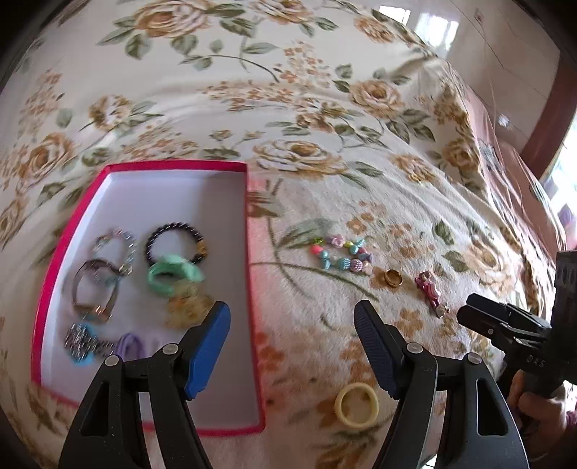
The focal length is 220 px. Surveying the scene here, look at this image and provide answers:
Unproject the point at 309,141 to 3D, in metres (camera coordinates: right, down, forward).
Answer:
(0.031, -0.191, 0.368)

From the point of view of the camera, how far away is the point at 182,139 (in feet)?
1.021

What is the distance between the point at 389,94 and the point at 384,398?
27.80 inches

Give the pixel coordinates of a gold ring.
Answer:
[392, 279]

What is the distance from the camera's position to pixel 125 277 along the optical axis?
0.168 metres

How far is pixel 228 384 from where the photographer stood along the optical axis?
0.461 ft

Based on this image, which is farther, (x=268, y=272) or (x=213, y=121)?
(x=213, y=121)

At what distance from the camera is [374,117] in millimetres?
520

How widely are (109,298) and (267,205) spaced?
206mm

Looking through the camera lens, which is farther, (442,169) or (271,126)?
(442,169)

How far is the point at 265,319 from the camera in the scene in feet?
0.593

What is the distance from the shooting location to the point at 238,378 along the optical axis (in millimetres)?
145

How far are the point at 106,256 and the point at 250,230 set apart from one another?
0.165 m

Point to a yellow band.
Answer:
(356, 403)

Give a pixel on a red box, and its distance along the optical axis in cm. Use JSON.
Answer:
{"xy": [173, 165], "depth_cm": 24.7}

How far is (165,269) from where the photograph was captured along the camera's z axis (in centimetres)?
17.4

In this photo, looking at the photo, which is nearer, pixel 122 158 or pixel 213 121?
pixel 122 158

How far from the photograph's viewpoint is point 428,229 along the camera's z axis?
0.967ft

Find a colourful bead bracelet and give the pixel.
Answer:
(341, 254)

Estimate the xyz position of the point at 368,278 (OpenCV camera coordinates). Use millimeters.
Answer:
(80, 33, 226)

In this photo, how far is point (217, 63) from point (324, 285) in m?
0.480

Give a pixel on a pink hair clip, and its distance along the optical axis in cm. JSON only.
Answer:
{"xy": [428, 288], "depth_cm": 21.9}
